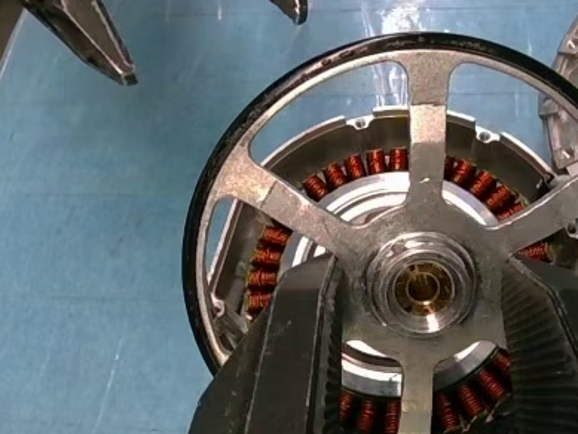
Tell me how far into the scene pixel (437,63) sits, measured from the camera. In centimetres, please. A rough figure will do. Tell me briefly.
Roughly 9 centimetres.
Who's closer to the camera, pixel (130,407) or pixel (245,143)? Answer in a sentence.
Pixel (245,143) sits closer.
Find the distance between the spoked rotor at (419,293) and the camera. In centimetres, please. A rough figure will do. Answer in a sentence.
It's 10 centimetres away.
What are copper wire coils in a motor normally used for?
They carry electric current to create the magnetic field that makes the motor turn.
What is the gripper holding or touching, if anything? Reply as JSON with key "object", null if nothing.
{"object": "spoked metal wheel"}
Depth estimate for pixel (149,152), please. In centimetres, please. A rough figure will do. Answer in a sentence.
It's about 23 centimetres away.
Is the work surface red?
No, the work surface is blue.
